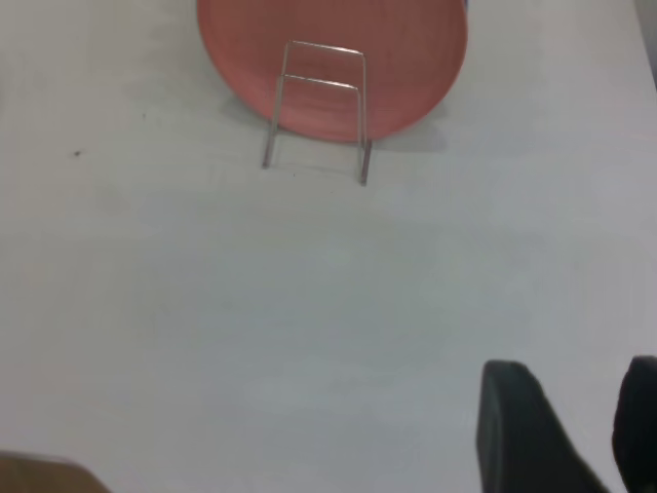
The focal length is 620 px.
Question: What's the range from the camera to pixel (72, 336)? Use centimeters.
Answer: The depth is 44.8 cm.

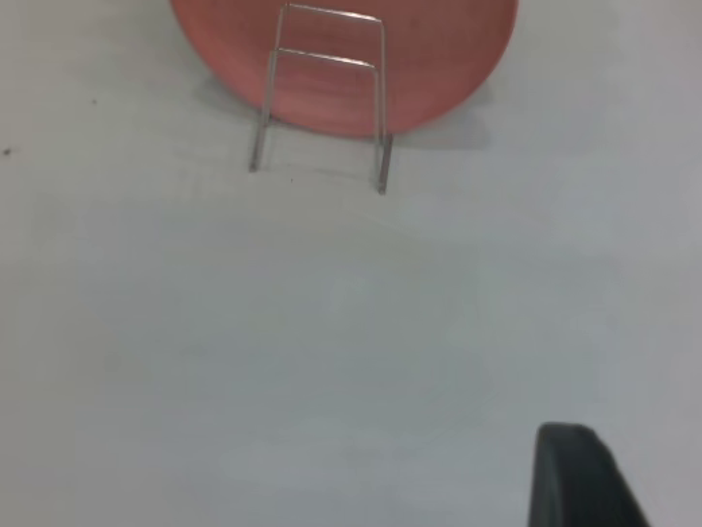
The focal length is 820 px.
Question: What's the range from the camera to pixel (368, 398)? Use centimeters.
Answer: The depth is 45.5 cm.

